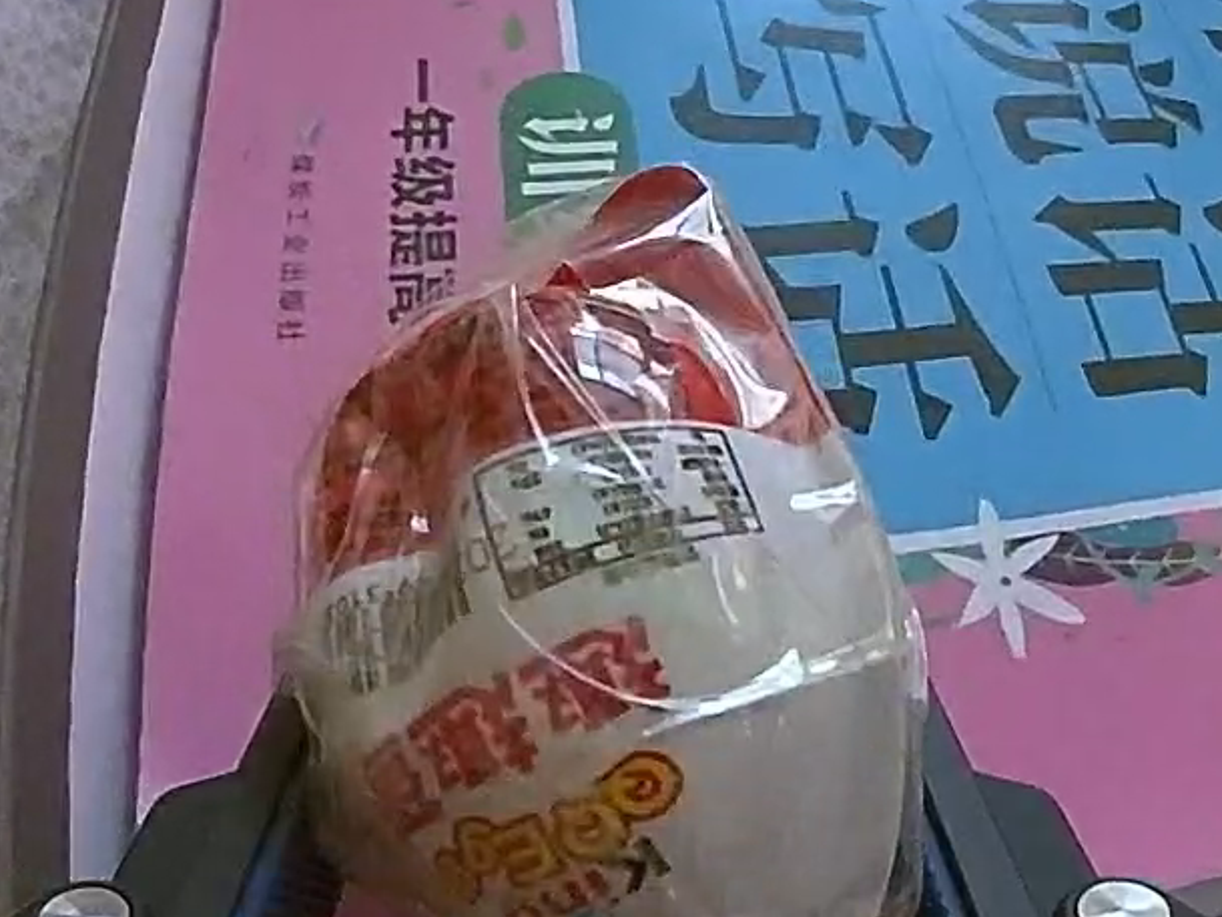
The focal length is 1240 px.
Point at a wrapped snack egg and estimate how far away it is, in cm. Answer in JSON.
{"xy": [617, 671], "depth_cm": 7.6}
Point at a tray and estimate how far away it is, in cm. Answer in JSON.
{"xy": [75, 390], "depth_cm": 13.2}
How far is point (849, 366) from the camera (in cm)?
16.2
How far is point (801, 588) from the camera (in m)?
0.080
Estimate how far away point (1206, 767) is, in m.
0.133
